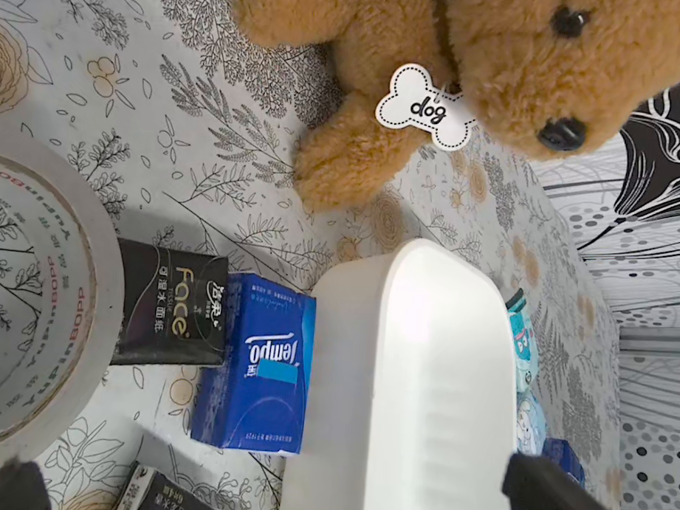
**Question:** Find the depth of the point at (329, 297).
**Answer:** 0.278m

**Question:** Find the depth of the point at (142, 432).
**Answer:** 0.219m

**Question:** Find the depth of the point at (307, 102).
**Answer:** 0.323m

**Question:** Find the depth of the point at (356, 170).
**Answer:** 0.297m

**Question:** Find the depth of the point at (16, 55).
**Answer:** 0.180m

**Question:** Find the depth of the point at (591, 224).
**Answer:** 0.739m

